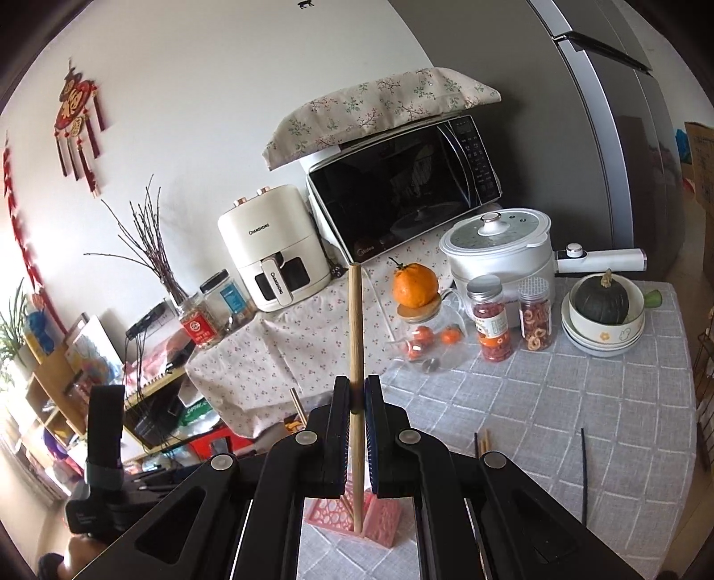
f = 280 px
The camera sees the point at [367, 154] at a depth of 21 inches.
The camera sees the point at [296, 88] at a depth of 27 inches.
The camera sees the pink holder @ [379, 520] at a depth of 10 inches.
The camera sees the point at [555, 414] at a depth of 12 inches.
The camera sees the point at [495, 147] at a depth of 27 inches.
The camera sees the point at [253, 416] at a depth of 30 inches.
